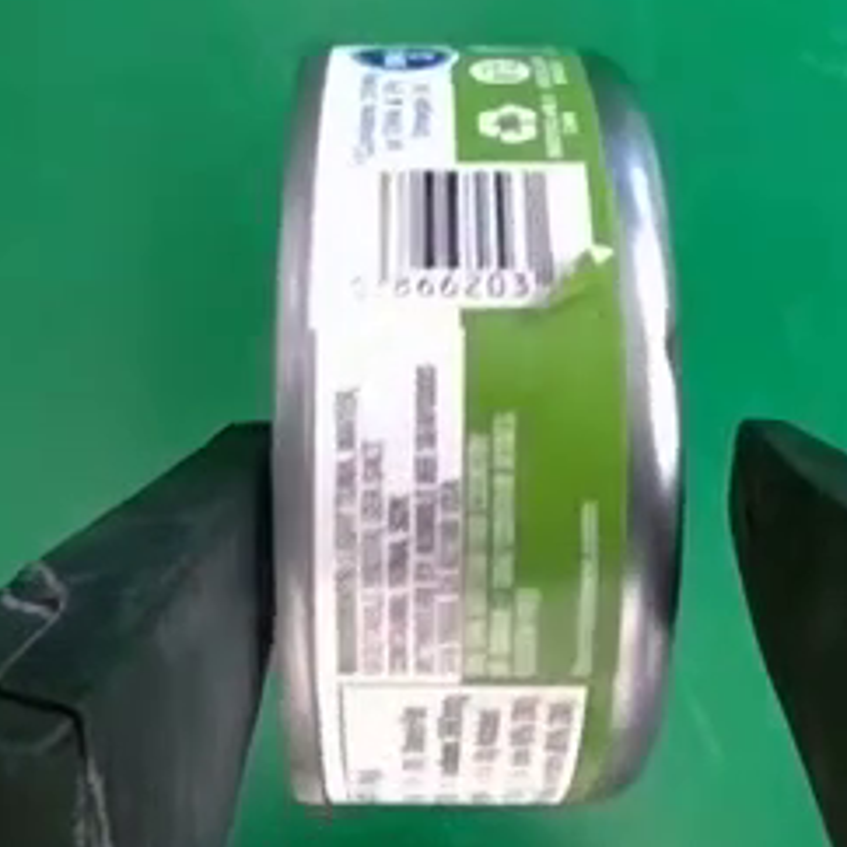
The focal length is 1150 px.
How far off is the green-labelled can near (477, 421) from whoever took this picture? Around 9.2 cm.
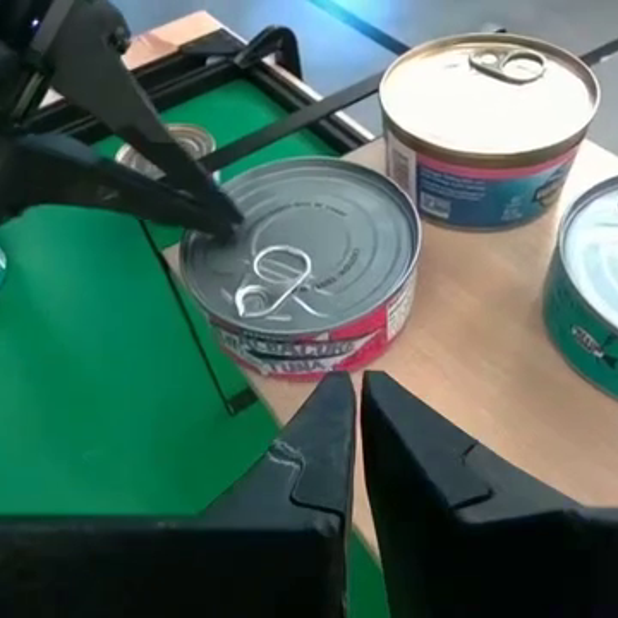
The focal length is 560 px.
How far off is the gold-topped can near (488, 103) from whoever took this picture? Around 22.1 cm.
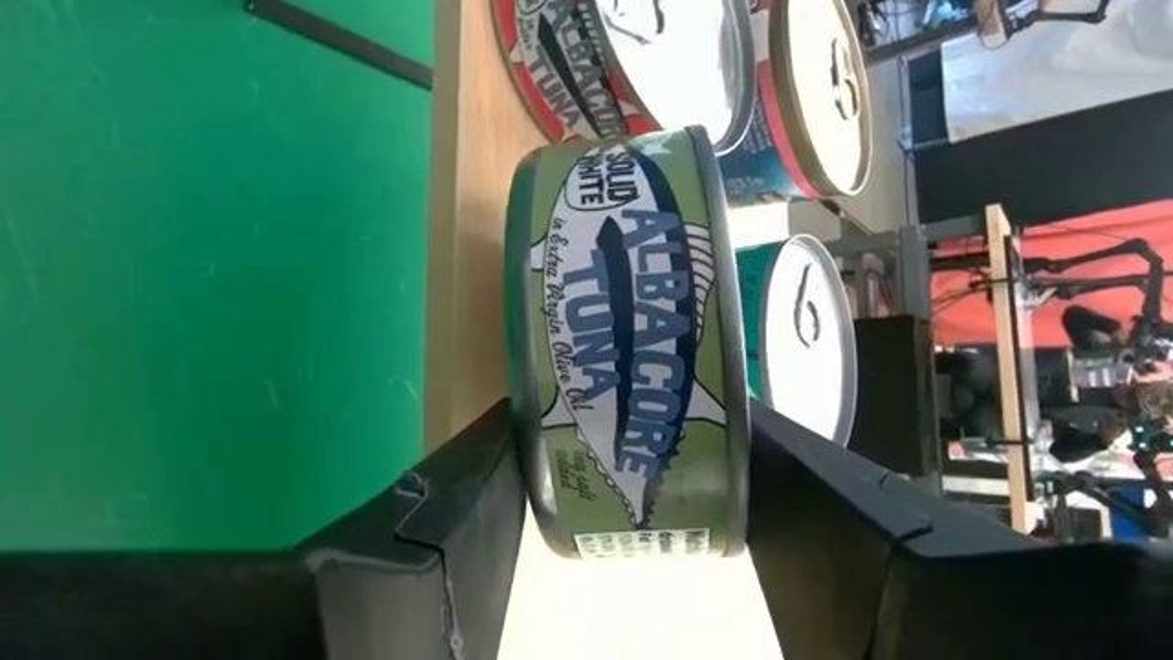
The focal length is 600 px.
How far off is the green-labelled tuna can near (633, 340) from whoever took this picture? Around 8.8 cm.
